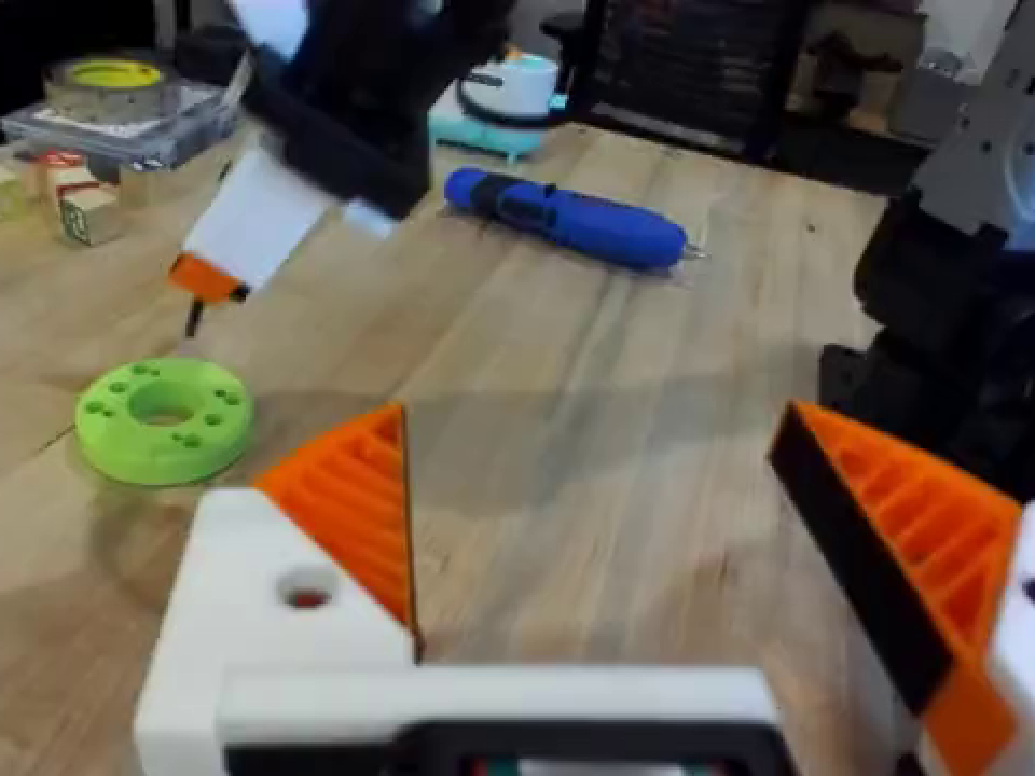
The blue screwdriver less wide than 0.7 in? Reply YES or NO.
NO
